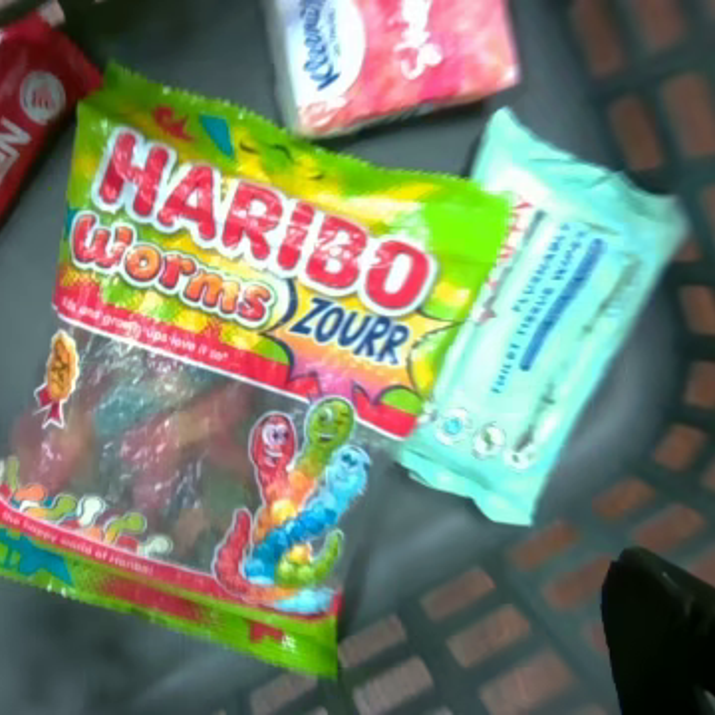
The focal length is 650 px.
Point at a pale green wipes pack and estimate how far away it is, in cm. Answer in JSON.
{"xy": [594, 231], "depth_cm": 20.9}
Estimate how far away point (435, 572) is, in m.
0.245
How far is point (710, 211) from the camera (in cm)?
20.3
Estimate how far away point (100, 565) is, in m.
0.213
